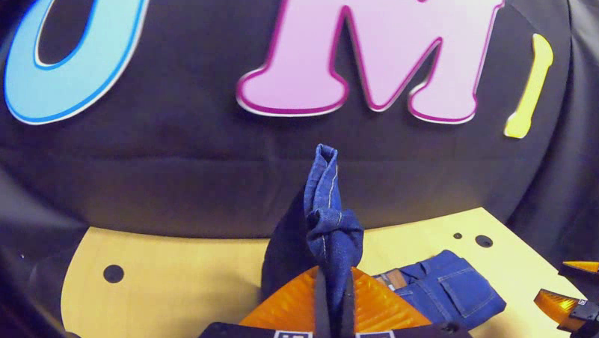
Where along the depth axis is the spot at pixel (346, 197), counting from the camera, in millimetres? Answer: Roughly 404 millimetres.
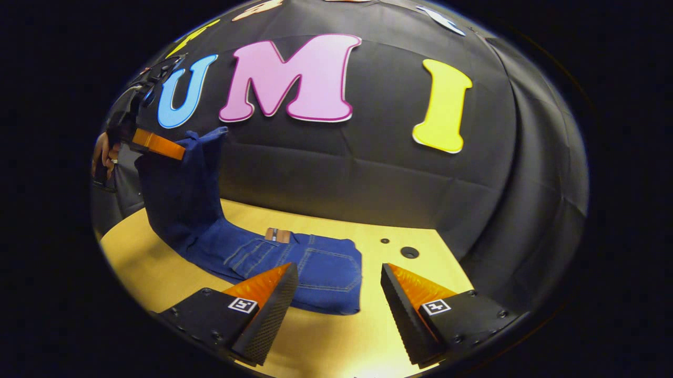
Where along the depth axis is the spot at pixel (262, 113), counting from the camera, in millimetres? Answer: Roughly 355 millimetres.
